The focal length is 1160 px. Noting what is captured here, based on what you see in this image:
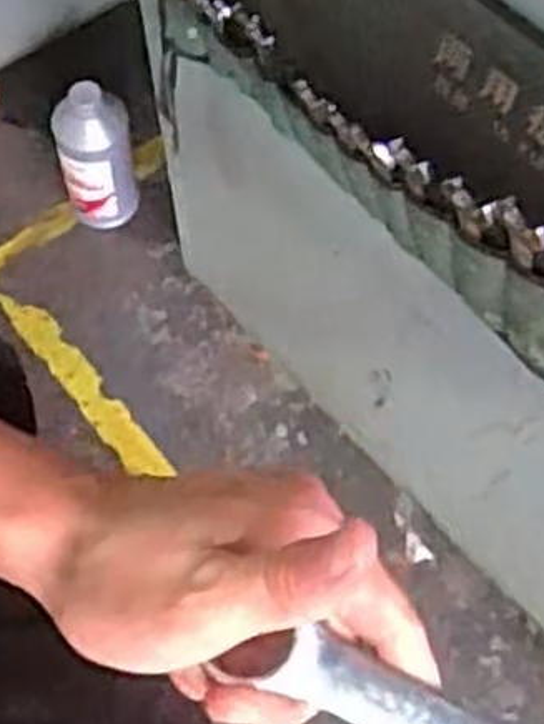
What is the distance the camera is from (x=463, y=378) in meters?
1.031

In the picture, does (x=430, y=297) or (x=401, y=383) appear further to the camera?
(x=401, y=383)

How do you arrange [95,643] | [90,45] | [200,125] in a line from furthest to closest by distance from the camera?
1. [90,45]
2. [200,125]
3. [95,643]

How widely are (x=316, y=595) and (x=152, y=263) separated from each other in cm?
133.9

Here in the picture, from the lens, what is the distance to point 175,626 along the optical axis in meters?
0.334

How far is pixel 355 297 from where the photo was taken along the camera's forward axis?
106.7 cm

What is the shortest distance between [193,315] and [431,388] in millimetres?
513

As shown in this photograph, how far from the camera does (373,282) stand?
1039 mm

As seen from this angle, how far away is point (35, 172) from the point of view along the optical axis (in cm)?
169.7

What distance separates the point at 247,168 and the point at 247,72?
0.477ft

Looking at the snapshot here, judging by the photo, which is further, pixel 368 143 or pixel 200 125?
pixel 200 125

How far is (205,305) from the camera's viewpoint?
153.5 cm

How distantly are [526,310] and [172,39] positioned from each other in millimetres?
381

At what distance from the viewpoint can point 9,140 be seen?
1700 mm

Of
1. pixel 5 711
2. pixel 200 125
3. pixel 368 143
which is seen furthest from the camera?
pixel 200 125

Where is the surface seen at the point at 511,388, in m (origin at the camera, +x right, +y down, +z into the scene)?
(0.197, 0.021, 0.966)

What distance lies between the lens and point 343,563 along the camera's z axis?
307mm

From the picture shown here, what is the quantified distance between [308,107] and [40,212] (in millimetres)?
949

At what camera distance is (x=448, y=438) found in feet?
3.829

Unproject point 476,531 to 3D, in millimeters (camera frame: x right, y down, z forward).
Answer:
(202, 165, 1180)

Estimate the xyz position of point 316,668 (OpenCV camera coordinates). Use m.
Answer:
(0.014, 0.090, 0.365)

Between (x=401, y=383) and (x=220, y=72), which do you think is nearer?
(x=220, y=72)
